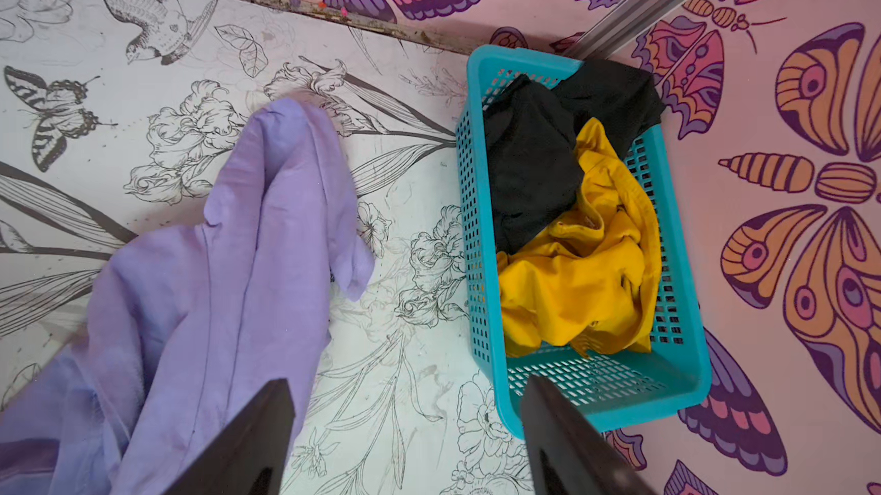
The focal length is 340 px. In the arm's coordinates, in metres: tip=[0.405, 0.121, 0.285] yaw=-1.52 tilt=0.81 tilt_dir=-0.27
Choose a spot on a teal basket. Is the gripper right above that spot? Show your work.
Teal basket: pixel (599, 396)
Going straight down, the gripper lands at: (326, 340)
Offset right in the image ≈ 0.264 m
Offset up in the image ≈ -0.049 m
Image right, in the arm's axes = (cos(yaw), sin(yaw)) = (cos(-1.52), sin(-1.52)) = (0.051, -0.999)
Image up, in the arm's axes = (-sin(yaw), cos(yaw)) = (0.999, 0.051)
Move = offset right × image right + offset up × image up = 0.264 × (0.051, -0.999) + (-0.049) × (0.999, 0.051) = (-0.035, -0.266) m
Goal = tip + move = (0.405, 0.121) + (-0.035, -0.266) = (0.370, -0.145) m
Distance to move = √((-0.035)² + (-0.266)²) = 0.268 m
Lined up (within 0.02 m)? 0.268 ≥ 0.02, so no
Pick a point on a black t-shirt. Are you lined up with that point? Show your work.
Black t-shirt: pixel (534, 168)
Going straight down, the gripper lands at: (326, 340)
Offset right in the image ≈ 0.197 m
Offset up in the image ≈ 0.159 m
Image right, in the arm's axes = (cos(yaw), sin(yaw)) = (cos(-1.52), sin(-1.52)) = (0.051, -0.999)
Image up, in the arm's axes = (-sin(yaw), cos(yaw)) = (0.999, 0.051)
Move = offset right × image right + offset up × image up = 0.197 × (0.051, -0.999) + 0.159 × (0.999, 0.051) = (0.169, -0.189) m
Goal = tip + move = (0.405, 0.121) + (0.169, -0.189) = (0.574, -0.068) m
Distance to move = √(0.169² + (-0.189)²) = 0.254 m
Lined up (within 0.02 m)? 0.254 ≥ 0.02, so no
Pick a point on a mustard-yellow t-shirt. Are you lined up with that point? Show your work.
Mustard-yellow t-shirt: pixel (577, 284)
Going straight down, the gripper lands at: (326, 340)
Offset right in the image ≈ 0.230 m
Offset up in the image ≈ 0.048 m
Image right, in the arm's axes = (cos(yaw), sin(yaw)) = (cos(-1.52), sin(-1.52)) = (0.051, -0.999)
Image up, in the arm's axes = (-sin(yaw), cos(yaw)) = (0.999, 0.051)
Move = offset right × image right + offset up × image up = 0.230 × (0.051, -0.999) + 0.048 × (0.999, 0.051) = (0.060, -0.227) m
Goal = tip + move = (0.405, 0.121) + (0.060, -0.227) = (0.465, -0.106) m
Distance to move = √(0.060² + (-0.227)²) = 0.235 m
Lined up (within 0.02 m)? 0.235 ≥ 0.02, so no
